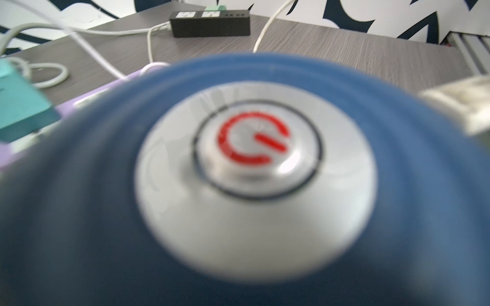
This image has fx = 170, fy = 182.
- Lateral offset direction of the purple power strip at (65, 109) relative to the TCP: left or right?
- From what I can see, left.
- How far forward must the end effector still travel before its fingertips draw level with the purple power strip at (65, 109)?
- 96 millimetres or so.
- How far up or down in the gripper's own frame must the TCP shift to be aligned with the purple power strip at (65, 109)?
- Move the gripper 46 millimetres up.
